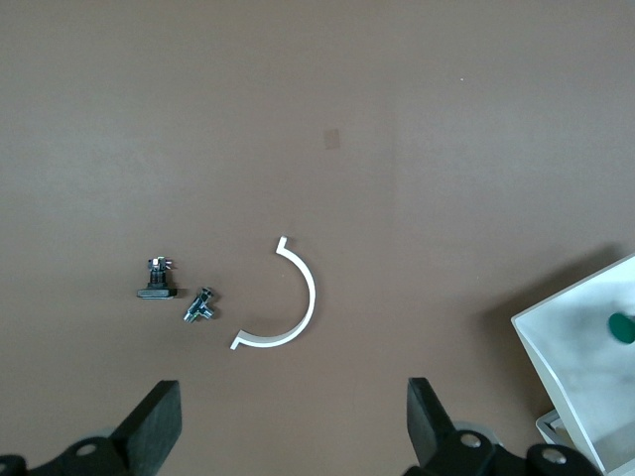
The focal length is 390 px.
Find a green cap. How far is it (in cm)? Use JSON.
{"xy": [620, 324], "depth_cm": 58.8}
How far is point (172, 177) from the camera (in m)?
0.589
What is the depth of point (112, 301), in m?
0.611
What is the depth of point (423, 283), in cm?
60.5
